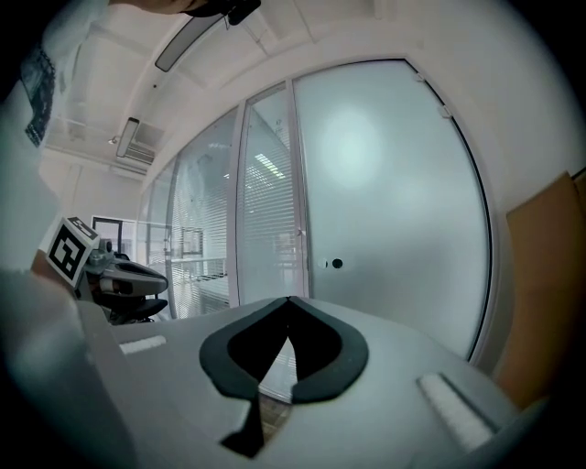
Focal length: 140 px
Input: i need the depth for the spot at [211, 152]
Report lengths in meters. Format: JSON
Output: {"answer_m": 0.980}
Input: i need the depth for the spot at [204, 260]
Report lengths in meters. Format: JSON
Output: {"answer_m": 0.889}
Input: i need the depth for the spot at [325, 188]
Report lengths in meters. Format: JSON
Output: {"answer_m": 0.599}
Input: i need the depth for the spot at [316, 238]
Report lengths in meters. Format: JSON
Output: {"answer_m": 0.597}
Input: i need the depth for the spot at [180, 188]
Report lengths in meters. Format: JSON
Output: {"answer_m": 1.151}
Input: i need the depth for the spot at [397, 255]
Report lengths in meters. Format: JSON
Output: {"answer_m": 0.456}
